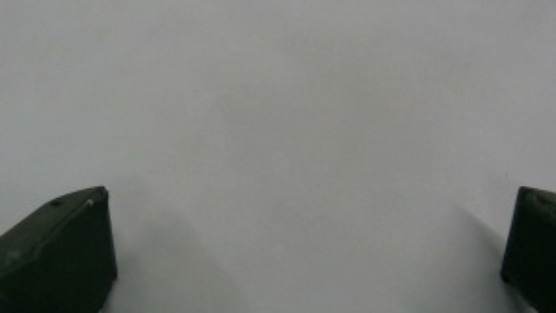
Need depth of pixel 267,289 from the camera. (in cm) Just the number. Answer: 9
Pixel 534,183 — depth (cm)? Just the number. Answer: 11
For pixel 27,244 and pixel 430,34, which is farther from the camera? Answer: pixel 430,34
